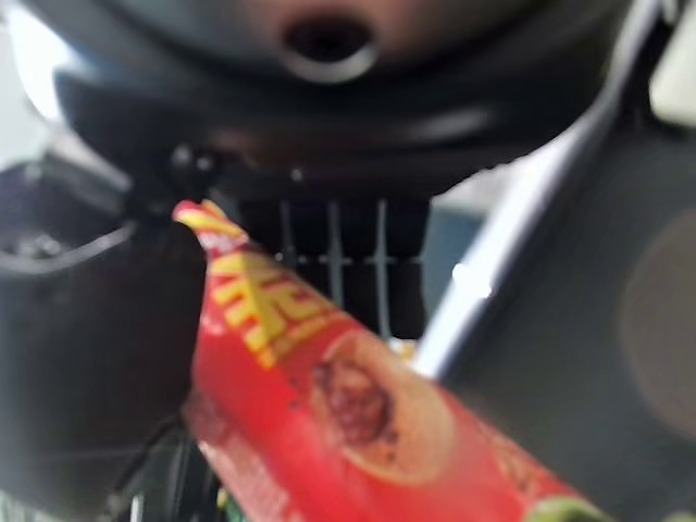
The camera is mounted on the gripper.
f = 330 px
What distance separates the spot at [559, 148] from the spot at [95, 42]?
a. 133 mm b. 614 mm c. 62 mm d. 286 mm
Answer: d
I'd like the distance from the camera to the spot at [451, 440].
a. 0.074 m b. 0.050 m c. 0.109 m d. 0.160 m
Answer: a
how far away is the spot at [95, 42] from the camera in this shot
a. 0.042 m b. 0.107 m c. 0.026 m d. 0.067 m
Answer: a
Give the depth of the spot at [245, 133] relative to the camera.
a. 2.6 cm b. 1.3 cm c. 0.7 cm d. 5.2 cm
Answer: d
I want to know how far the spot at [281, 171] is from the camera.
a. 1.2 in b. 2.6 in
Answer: b
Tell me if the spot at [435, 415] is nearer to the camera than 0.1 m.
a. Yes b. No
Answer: a
